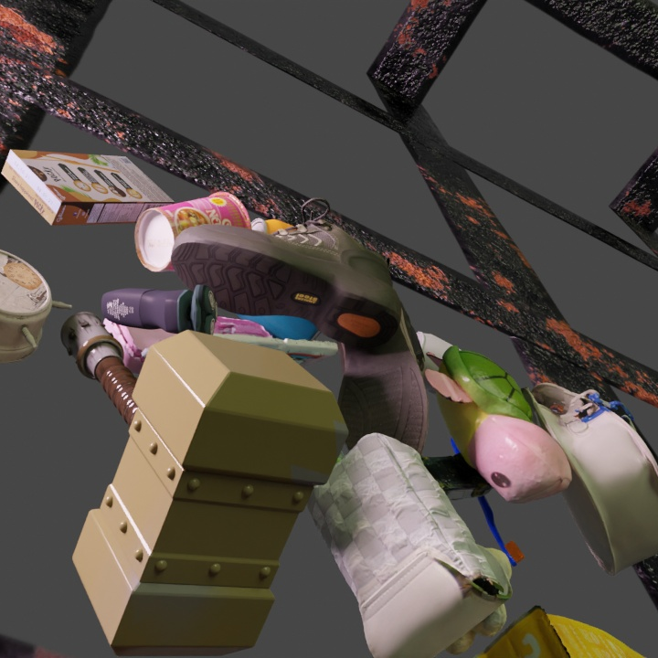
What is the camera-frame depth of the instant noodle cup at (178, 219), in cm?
96.0
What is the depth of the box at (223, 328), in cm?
81.2
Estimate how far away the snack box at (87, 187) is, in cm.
99.9
